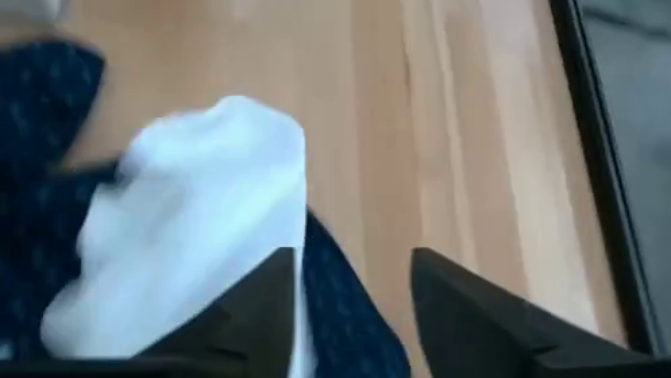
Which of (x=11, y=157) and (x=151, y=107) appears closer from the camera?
(x=11, y=157)

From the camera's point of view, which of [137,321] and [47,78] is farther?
[47,78]

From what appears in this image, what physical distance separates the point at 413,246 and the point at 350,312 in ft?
0.25

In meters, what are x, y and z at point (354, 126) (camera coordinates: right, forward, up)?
(0.013, 0.322, 0.045)

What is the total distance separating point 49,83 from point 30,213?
0.08 meters

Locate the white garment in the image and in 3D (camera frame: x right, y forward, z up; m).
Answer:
(185,219), at (-0.063, 0.182, -0.013)

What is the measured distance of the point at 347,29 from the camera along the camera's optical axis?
1.142 ft

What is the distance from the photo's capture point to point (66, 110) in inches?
8.96

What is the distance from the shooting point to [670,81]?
89.82 inches

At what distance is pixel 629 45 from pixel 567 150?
230.3 cm

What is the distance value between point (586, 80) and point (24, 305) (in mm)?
483

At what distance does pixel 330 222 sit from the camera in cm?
29.0

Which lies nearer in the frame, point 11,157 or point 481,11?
point 11,157

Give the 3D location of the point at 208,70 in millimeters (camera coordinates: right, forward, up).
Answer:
(-84, 286, 78)

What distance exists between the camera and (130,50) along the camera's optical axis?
267mm

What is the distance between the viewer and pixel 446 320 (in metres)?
0.08

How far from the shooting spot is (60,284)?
174 mm

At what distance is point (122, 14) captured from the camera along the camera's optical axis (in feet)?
0.89
